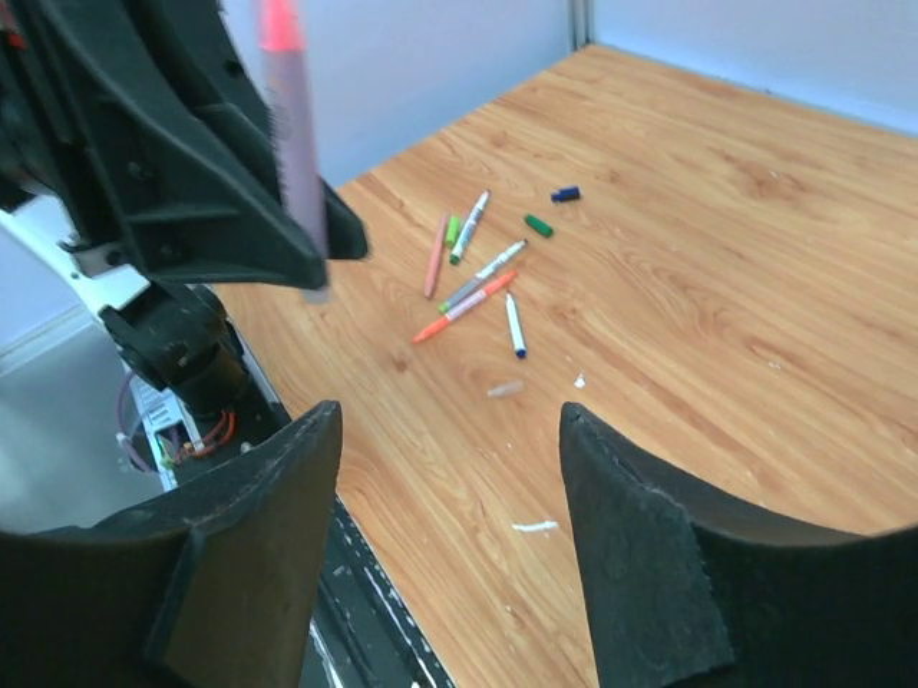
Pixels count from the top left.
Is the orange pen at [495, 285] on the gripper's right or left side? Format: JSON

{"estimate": "right"}

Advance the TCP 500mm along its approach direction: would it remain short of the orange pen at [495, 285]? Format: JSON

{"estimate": false}

